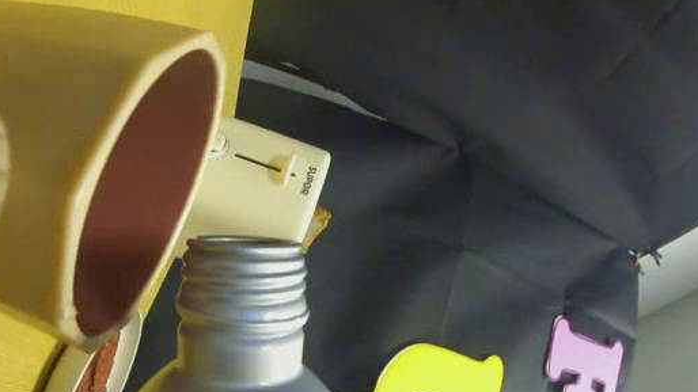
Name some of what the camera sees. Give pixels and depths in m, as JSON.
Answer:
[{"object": "cup", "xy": [23, 163], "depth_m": 0.054}]

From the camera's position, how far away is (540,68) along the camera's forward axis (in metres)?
0.850

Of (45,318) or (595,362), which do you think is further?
(595,362)

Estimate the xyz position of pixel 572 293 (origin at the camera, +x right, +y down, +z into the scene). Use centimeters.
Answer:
(57.3, 24.0, 99.4)

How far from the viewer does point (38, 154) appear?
5.4 centimetres

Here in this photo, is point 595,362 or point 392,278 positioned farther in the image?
point 595,362

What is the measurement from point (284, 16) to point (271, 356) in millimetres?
913

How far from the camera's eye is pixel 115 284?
0.322 feet

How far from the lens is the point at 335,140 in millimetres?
939

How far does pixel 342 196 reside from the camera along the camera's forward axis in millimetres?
867

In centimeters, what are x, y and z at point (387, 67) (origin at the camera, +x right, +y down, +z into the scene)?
(9.5, -31.7, 92.4)

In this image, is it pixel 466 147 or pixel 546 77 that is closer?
pixel 546 77

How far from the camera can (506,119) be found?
3.164ft

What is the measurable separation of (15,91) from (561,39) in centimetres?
95.7

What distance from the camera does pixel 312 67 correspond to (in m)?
0.959

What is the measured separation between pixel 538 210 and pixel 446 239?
1.107ft

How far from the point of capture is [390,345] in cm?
73.4

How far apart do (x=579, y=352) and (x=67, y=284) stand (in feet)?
3.706
